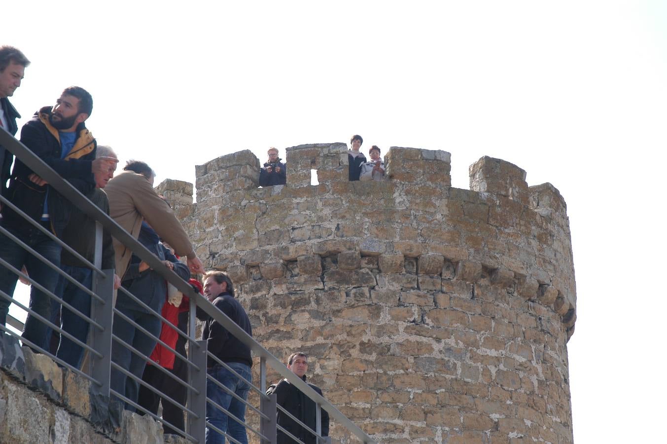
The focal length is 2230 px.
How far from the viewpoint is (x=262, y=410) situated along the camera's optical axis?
40.3 feet

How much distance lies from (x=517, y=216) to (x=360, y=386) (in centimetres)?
301

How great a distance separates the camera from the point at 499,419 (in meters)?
19.8

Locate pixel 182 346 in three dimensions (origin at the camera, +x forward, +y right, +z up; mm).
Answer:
(12812, -871, -714)

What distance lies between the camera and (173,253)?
42.2 feet

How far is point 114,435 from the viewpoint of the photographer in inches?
344

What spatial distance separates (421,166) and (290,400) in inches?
251

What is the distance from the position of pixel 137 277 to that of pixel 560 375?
11.3 meters

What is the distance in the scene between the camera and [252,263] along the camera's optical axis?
66.7 ft

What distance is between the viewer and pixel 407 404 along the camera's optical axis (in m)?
19.1

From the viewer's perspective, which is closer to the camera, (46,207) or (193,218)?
(46,207)

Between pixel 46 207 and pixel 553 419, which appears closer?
pixel 46 207

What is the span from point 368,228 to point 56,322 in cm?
998

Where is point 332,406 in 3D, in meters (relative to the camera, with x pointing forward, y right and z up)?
(14.02, -0.01, -1.16)

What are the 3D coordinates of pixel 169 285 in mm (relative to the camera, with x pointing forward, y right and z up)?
(11578, -851, -332)

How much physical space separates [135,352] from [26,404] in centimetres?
241

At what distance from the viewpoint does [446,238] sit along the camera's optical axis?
66.6 ft

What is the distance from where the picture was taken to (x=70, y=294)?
943 centimetres

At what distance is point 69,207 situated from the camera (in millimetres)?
9281

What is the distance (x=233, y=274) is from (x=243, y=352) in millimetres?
7516

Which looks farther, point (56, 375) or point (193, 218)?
point (193, 218)
